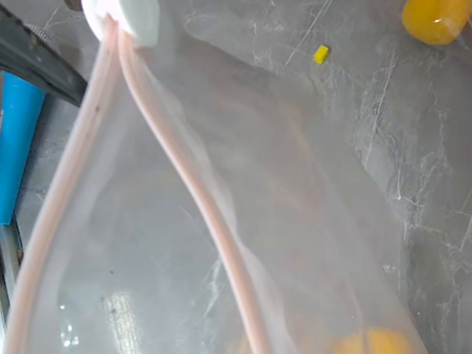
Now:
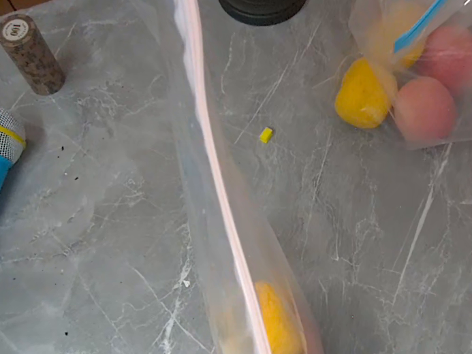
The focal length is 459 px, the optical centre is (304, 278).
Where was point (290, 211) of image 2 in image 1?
[347, 143]
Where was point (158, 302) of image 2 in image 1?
[204, 242]
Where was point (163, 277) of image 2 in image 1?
hidden
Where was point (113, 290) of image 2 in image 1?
[158, 227]
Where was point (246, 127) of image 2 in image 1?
[298, 45]
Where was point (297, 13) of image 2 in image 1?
out of view
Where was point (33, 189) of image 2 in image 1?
[72, 117]
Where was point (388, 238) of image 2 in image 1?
[458, 175]
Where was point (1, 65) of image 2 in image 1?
out of view
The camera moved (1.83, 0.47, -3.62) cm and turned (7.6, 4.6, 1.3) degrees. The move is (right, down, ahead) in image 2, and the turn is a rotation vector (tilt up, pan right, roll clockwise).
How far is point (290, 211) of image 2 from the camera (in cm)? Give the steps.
Same point in image 1: (347, 143)
Lens distortion: small, but non-square pixels can throw off triangulation
Estimated depth ≈ 48.2 cm
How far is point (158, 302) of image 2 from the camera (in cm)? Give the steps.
Same point in image 1: (204, 242)
Lens distortion: small
With the camera's turn undone = (204, 242) rotated by (-7.6, -4.6, -1.3) degrees = (165, 306)
Parallax in x = 165 - 158 = 7 px, too small to triangulate
Estimated depth ≈ 45.0 cm
